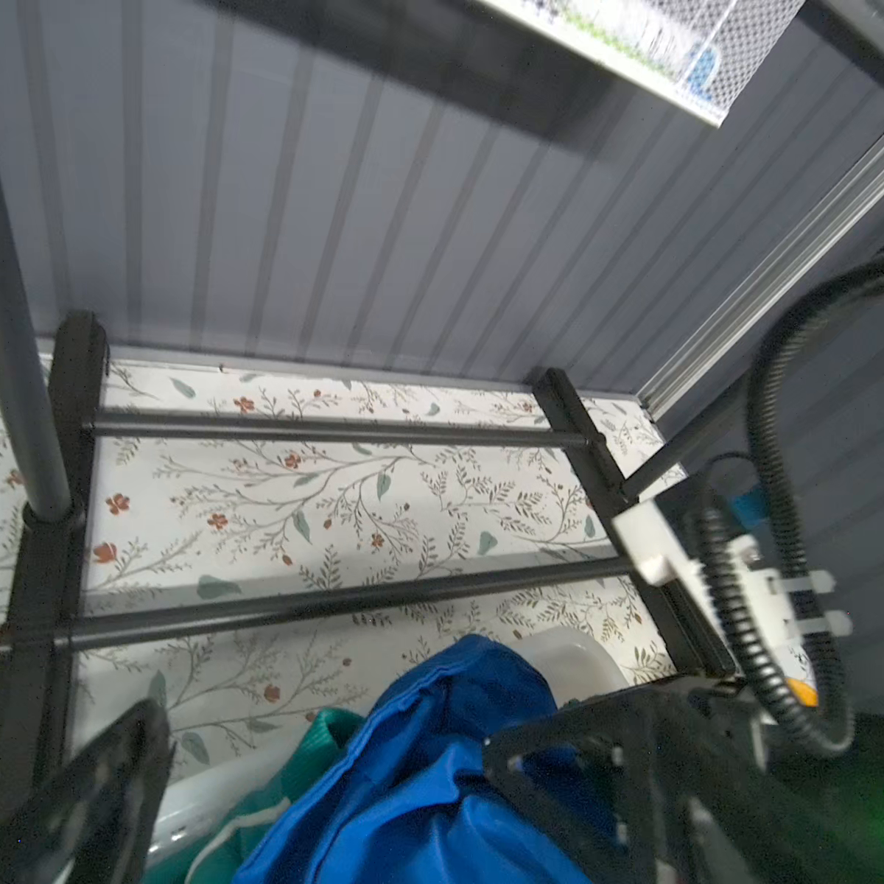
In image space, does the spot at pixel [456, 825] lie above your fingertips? no
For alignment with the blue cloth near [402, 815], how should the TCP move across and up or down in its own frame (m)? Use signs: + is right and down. (-0.001, 0.141)
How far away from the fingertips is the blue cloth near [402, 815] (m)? 0.152
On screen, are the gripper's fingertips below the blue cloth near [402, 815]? no
